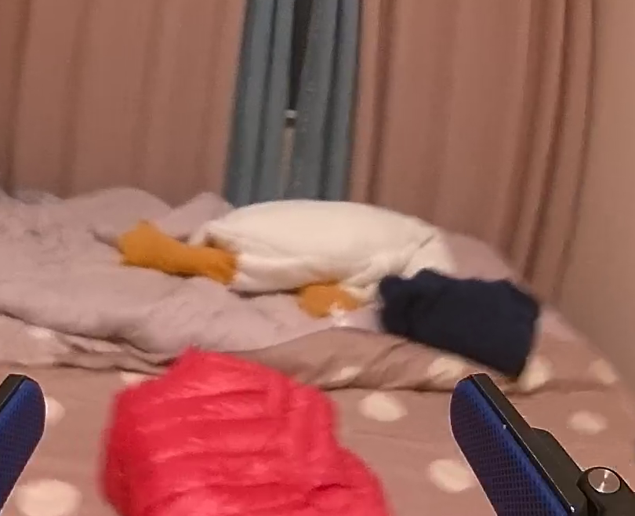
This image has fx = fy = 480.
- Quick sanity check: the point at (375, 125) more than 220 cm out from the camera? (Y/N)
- N
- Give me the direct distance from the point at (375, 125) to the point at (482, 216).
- The distance is about 48 cm.
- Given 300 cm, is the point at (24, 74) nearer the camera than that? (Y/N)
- Y
